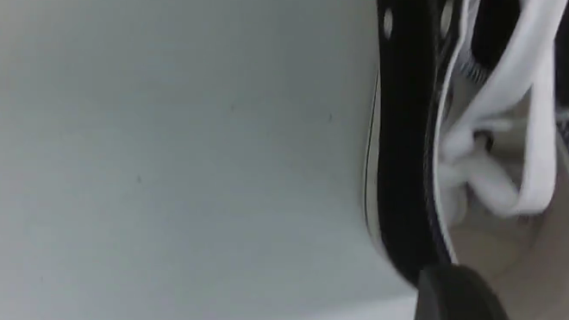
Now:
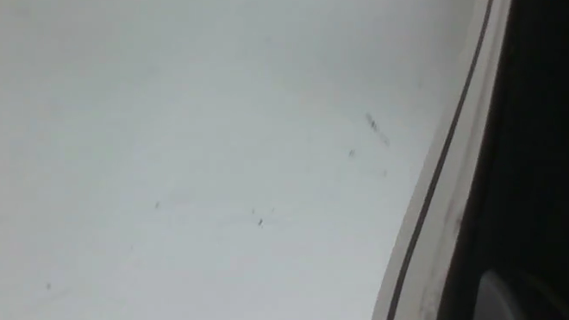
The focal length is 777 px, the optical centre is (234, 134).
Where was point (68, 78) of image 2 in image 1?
[144, 1]
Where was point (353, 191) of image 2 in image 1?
hidden
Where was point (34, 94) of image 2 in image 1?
[113, 18]
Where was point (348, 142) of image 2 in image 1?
hidden
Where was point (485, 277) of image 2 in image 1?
on the gripper
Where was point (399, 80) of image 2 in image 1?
out of view
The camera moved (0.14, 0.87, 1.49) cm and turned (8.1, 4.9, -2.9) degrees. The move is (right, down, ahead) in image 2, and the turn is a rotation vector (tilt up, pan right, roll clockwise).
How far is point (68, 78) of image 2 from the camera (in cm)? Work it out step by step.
In image 1: (144, 1)
Lens distortion: small
Without the rotation = (144, 1) rotated by (-8.1, -4.9, 2.9) degrees = (82, 105)
Disparity in y = 105 - 78 = 27 px
Pixels from centre = 105 - 134 = -29 px
Depth = (focal length × move down - pixels from centre × move ahead) / disparity = (777 × 0.87 - (-29) × 1.49) / 27 = (675.99 - (-43.21)) / 27 = 719.2 / 27 = 26.6 cm
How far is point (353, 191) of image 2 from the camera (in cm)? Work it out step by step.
In image 1: hidden, so can't triangulate
Depth ≈ 28.5 cm
